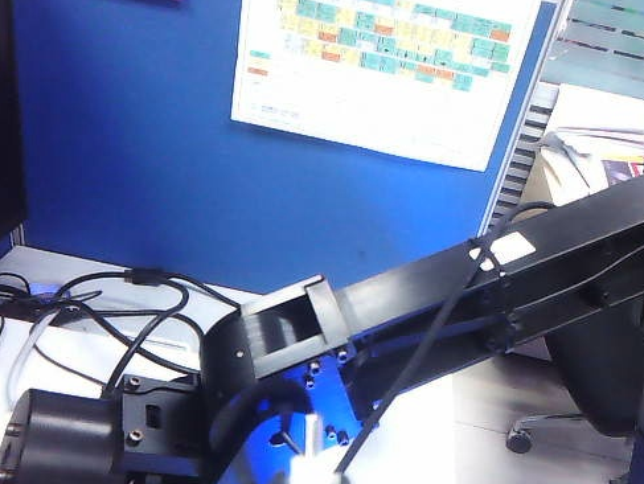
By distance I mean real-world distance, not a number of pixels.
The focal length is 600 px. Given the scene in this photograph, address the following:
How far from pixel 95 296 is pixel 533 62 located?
583mm

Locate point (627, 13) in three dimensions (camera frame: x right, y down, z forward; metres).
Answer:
(0.891, -0.667, 1.700)

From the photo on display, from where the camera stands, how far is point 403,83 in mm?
640

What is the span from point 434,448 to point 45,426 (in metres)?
0.448

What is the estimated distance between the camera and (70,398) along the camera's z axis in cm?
25.3

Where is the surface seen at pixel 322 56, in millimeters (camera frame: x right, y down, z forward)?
(0, -196, 635)

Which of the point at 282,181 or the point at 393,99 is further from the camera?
the point at 282,181

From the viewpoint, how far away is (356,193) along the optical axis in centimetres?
71.1

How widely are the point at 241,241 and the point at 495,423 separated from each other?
46.60 inches

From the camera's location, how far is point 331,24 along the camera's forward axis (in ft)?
2.030

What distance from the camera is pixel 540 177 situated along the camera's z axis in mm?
1756

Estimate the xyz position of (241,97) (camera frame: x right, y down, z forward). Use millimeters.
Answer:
(-88, -159, 670)

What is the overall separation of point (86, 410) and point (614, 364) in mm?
1247

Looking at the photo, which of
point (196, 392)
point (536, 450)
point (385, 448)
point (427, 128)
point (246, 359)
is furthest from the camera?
point (536, 450)

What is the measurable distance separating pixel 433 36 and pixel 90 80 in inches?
15.05

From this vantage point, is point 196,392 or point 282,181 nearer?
point 196,392

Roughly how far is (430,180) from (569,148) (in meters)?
1.259

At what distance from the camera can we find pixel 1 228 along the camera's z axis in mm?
521

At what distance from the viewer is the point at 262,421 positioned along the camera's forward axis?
231 millimetres

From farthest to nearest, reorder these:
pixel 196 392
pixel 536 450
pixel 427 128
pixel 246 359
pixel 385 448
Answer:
1. pixel 536 450
2. pixel 427 128
3. pixel 385 448
4. pixel 196 392
5. pixel 246 359

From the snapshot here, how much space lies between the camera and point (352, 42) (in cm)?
62.6

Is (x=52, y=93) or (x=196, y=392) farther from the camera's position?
(x=52, y=93)

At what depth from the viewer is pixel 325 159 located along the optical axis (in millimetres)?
696
